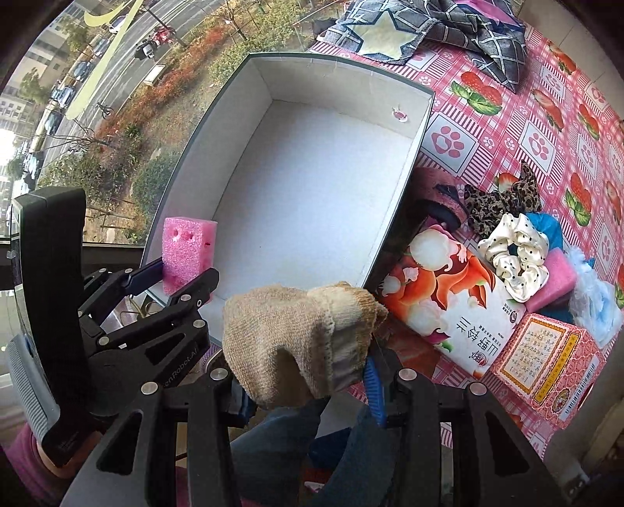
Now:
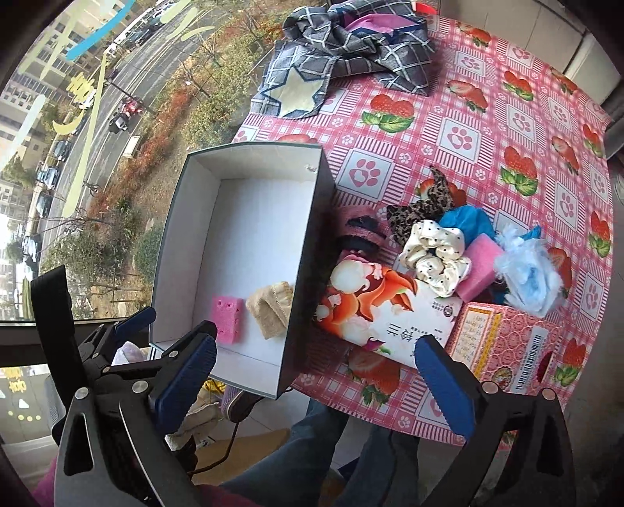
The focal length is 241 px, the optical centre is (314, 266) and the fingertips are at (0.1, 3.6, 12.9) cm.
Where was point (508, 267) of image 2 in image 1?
[592, 291]
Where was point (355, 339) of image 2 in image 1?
[420, 327]
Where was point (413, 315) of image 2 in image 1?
[484, 312]
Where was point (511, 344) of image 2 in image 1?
[577, 368]
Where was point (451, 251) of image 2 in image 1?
[537, 255]
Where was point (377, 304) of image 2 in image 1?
[455, 291]
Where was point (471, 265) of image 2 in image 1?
[548, 276]
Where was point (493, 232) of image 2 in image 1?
[562, 249]
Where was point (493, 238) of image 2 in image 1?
[561, 255]
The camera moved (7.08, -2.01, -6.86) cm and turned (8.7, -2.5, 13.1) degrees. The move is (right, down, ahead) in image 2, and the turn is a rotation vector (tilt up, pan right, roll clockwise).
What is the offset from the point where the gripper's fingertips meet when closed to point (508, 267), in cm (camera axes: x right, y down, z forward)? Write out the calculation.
In image 1: (592, 291)
Lens distortion: too large to triangulate
Estimated depth ≈ 17.1 cm
Right of the camera ≈ 18.1 cm
Down from the camera ≈ 0.1 cm
From the fingertips = (right, down, depth) − fingertips = (18.1, 0.1, 17.1) − (0.1, 3.6, 12.9) = (18.0, -3.5, 4.2) cm
Would the fingertips close on that exact spot? no
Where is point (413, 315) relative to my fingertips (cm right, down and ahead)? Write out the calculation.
In image 1: (484, 312)
Lens distortion: too large to triangulate
Estimated depth ≈ 23.5 cm
Right of the camera ≈ 10.4 cm
Down from the camera ≈ 5.1 cm
From the fingertips = (right, down, depth) − fingertips = (10.4, 5.1, 23.5) − (0.1, 3.6, 12.9) = (10.3, 1.5, 10.6) cm
Would the fingertips close on that exact spot? no
